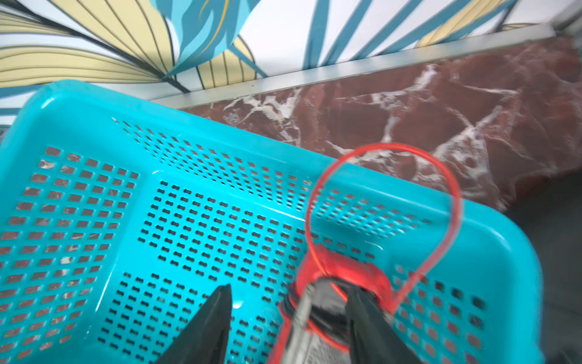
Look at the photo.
point [62, 167]–the red multimeter at [342, 271] distance (m): 0.242
camera range to point [251, 182] (m): 0.186
point [217, 313] to point [265, 159] straight line (m): 0.085
measured distance point [419, 119] to point [251, 182] (m): 0.213
point [62, 167] camera range (m): 0.171
point [484, 234]–point [214, 237] distance (m): 0.229
depth at the red multimeter at [342, 271] (m): 0.151
relative depth point [214, 237] wrt point [217, 313] (m): 0.153
